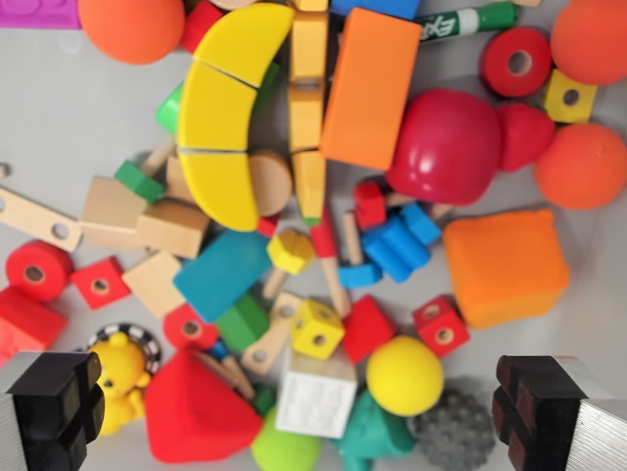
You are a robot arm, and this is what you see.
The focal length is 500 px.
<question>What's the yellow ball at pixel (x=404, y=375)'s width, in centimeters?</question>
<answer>About 6.2 centimeters.</answer>
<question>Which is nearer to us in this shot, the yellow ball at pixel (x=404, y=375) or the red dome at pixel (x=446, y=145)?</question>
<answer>Pretty sure it's the red dome.</answer>
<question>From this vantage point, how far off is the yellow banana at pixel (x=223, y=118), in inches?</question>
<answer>It's roughly 11.9 inches from the lens.</answer>
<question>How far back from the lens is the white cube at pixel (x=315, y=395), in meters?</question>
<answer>Its depth is about 0.392 meters.</answer>
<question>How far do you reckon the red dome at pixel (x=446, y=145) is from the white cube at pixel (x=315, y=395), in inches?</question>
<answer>About 8.5 inches.</answer>
